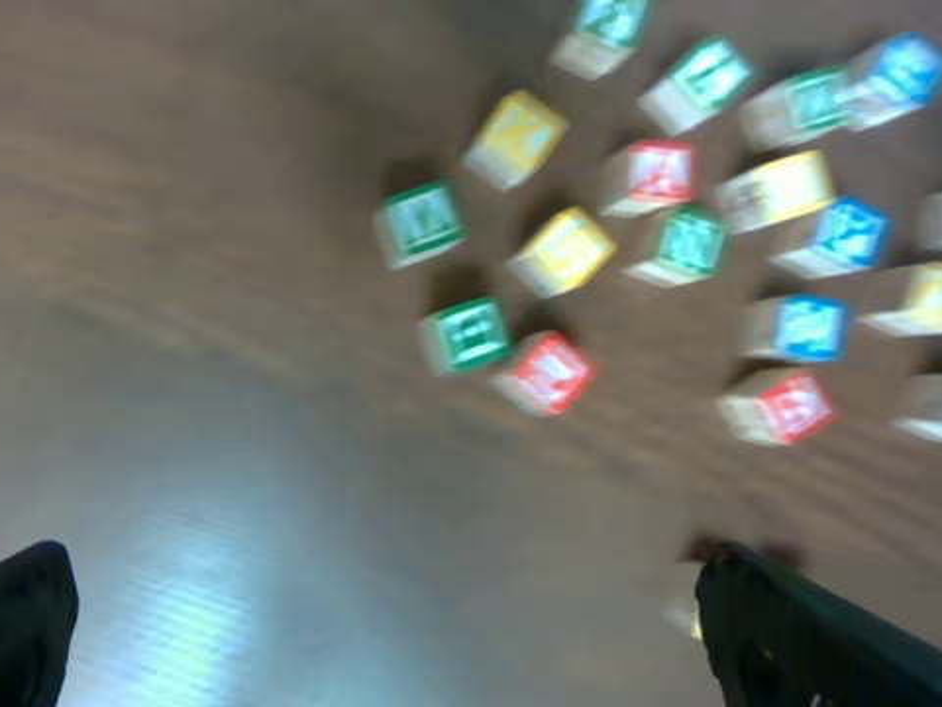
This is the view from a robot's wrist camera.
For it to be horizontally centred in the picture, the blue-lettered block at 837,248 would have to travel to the left.
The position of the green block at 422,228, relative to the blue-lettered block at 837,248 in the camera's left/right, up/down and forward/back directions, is 21.4 cm left, 0.6 cm up and 1.9 cm back.
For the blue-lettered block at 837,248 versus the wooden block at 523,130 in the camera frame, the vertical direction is down.
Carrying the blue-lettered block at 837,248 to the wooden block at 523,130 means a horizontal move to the left in the frame.
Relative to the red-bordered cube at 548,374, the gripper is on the left.
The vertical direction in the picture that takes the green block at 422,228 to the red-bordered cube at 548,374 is down.
